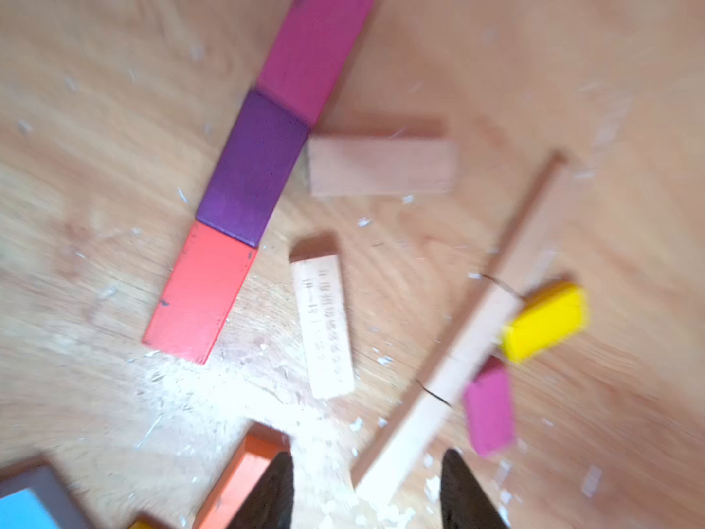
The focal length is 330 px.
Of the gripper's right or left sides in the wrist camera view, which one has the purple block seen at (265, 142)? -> left
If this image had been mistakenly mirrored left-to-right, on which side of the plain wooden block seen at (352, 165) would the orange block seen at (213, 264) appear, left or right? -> right
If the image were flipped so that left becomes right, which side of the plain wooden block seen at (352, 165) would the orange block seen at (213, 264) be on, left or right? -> right
